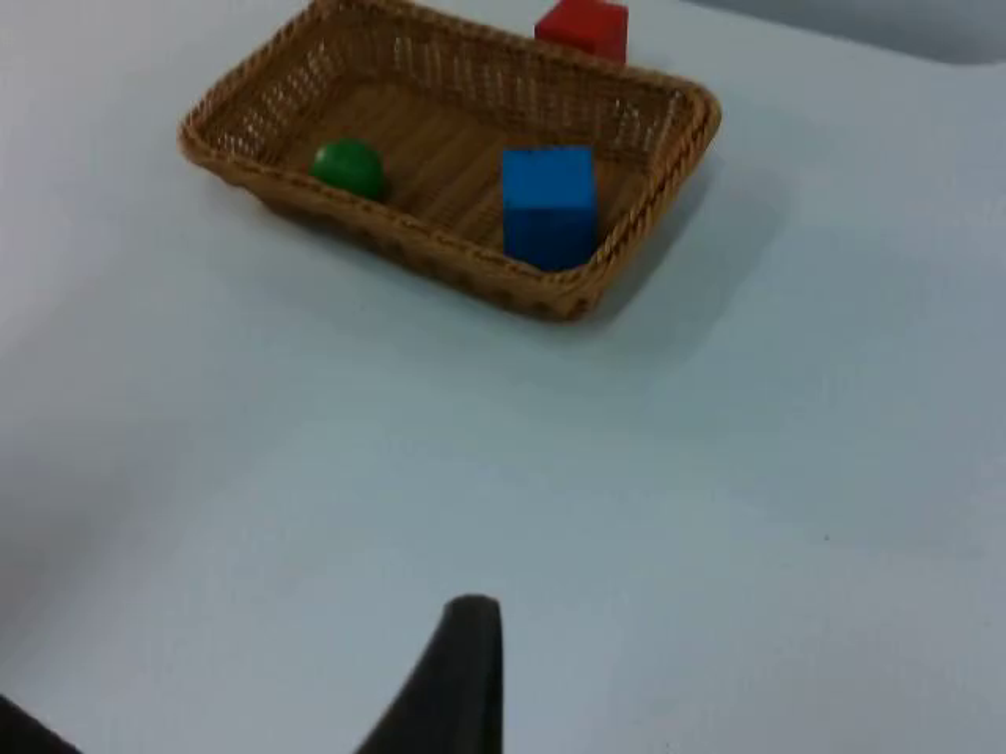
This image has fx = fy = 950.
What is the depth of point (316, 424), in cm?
49.8
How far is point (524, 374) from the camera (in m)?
0.513
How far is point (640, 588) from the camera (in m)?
0.427
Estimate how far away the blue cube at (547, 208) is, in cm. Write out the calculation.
Real size ≈ 4.9 cm
Opposite edges: (504, 210), (596, 207)
Size in pixels = √((596 - 504)² + (210 - 207)²) = 92 px
Depth = focal length · real size / size in pixels = 950 · 4.9 / 92 = 50.6 cm
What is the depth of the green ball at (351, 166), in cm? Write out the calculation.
Real size ≈ 4.2 cm
Opposite edges: (316, 153), (384, 178)
Size in pixels = √((384 - 316)² + (178 - 153)²) = 72 px
Depth = focal length · real size / size in pixels = 950 · 4.2 / 72 = 55.4 cm
